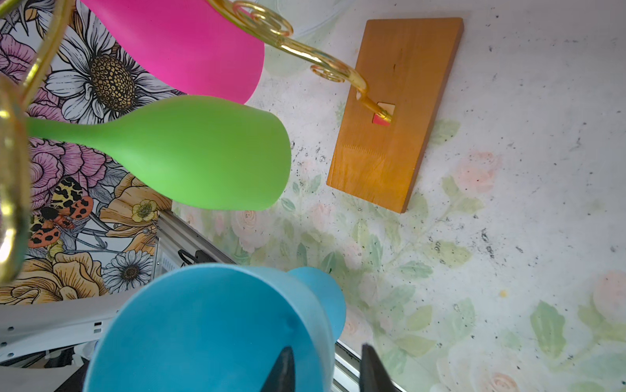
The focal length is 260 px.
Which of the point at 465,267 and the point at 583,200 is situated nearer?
the point at 583,200

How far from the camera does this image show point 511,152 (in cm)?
27.3

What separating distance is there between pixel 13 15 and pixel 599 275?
2.899 ft

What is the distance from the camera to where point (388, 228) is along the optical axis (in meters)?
0.354

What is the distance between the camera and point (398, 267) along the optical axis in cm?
34.5

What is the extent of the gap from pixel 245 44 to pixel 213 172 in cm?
11.3

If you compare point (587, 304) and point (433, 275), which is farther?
point (433, 275)

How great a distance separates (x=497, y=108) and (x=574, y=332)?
22.4cm

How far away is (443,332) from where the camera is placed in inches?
12.17

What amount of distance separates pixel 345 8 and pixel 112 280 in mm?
807

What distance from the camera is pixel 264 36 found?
7.83 inches

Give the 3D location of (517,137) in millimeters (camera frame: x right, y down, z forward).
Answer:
(217, -57, 270)

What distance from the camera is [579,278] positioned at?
0.776ft

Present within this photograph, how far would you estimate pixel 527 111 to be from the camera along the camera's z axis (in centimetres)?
26.6

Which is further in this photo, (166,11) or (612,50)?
(612,50)

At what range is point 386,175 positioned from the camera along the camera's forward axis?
0.336 metres

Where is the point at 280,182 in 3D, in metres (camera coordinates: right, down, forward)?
(-0.026, -0.010, 0.217)

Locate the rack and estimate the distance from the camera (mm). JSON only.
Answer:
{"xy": [298, 51], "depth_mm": 207}
